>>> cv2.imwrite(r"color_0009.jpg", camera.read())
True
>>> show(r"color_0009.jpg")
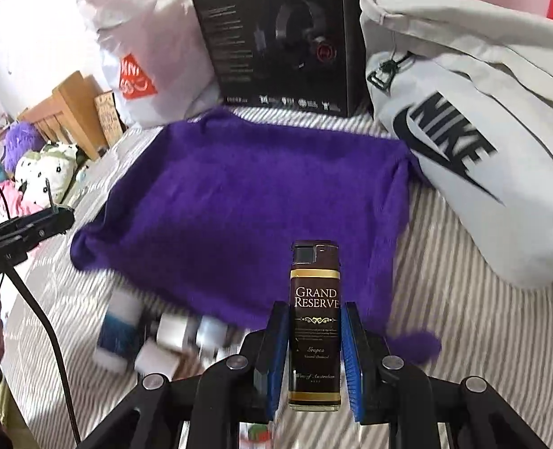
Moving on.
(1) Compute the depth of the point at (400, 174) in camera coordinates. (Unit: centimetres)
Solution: around 23.0 centimetres
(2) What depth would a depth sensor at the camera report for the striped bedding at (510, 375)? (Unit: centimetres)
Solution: around 13.4 centimetres
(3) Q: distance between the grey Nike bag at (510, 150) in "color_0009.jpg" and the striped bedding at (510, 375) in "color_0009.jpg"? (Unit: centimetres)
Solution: around 17.7 centimetres
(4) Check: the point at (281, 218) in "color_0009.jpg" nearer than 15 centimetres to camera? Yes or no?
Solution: no
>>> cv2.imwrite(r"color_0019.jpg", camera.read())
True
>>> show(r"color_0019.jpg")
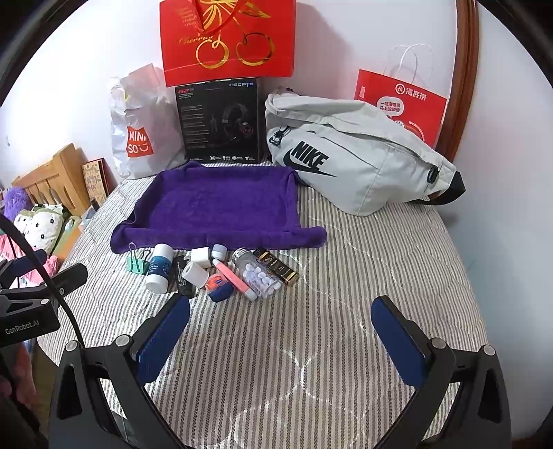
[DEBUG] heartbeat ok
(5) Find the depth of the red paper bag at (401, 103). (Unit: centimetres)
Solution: around 36.6 centimetres
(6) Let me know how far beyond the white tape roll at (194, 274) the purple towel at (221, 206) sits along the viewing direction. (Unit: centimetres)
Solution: around 13.4 centimetres
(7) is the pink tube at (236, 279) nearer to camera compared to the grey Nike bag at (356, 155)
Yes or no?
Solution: yes
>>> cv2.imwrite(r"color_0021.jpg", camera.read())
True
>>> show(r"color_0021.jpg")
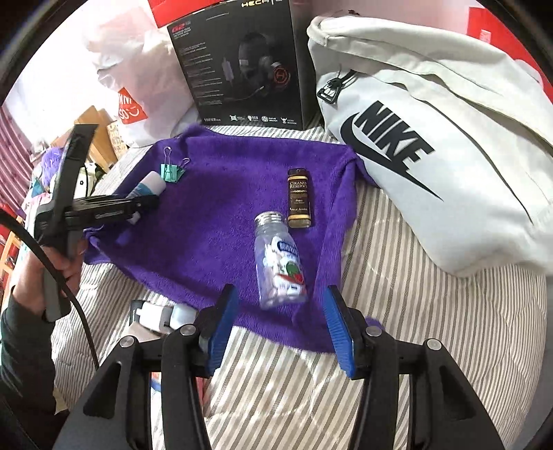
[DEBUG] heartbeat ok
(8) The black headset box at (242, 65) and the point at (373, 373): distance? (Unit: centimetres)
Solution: around 35.6 centimetres
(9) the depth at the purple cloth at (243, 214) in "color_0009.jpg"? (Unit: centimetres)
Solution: around 28.0 centimetres
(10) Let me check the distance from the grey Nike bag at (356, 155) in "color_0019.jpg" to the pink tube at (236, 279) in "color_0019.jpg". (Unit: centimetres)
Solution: around 28.4 centimetres
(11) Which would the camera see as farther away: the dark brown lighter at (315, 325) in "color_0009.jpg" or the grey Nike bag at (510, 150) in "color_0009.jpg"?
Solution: the grey Nike bag
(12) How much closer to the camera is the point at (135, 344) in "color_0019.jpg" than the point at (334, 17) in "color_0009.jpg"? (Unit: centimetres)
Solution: 17.5 centimetres
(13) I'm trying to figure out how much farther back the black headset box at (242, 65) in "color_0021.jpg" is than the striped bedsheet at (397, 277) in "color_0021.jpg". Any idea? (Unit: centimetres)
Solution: around 5.8 centimetres
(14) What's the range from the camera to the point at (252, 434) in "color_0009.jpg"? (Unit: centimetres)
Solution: around 14.0 centimetres
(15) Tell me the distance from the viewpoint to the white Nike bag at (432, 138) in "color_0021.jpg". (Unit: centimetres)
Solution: around 12.5 centimetres
